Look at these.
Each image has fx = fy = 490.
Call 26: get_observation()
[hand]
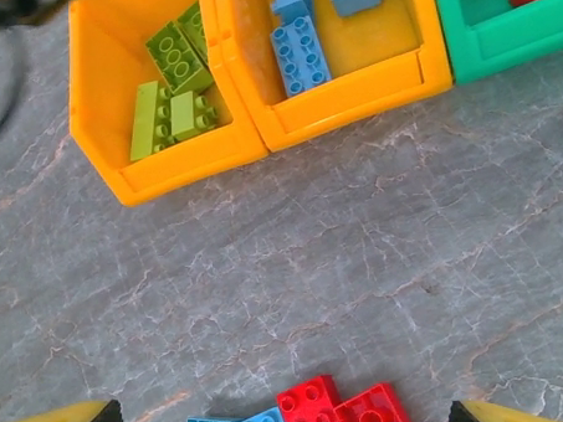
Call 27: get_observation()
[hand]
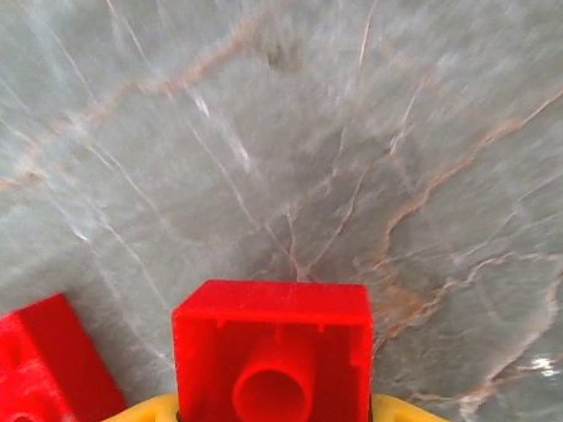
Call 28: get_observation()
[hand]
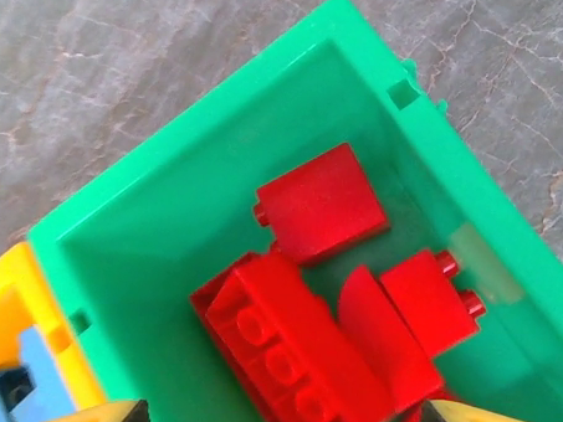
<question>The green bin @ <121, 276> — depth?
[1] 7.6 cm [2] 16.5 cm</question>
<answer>[2] 16.5 cm</answer>
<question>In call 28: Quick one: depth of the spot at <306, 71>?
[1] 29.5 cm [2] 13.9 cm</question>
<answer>[2] 13.9 cm</answer>
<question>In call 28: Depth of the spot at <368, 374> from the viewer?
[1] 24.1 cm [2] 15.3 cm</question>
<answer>[2] 15.3 cm</answer>
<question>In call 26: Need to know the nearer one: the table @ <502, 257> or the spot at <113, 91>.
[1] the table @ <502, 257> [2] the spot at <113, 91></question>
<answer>[1] the table @ <502, 257></answer>
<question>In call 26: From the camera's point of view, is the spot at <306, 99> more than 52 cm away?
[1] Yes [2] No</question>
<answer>[2] No</answer>
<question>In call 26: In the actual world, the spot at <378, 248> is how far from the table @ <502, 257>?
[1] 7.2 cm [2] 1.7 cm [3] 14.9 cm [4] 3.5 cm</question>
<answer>[1] 7.2 cm</answer>
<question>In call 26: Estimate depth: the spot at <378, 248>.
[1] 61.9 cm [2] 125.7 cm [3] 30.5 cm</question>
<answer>[3] 30.5 cm</answer>
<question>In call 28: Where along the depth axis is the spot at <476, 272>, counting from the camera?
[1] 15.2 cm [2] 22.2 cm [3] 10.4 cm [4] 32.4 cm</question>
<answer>[1] 15.2 cm</answer>
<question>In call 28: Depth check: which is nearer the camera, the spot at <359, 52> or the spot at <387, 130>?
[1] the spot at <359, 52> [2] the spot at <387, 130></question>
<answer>[1] the spot at <359, 52></answer>
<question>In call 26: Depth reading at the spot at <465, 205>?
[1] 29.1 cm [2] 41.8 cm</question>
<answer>[1] 29.1 cm</answer>
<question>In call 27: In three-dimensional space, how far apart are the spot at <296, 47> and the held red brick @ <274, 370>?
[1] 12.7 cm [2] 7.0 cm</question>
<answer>[2] 7.0 cm</answer>
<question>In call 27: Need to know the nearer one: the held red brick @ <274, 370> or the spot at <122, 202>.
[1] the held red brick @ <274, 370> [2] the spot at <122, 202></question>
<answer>[1] the held red brick @ <274, 370></answer>
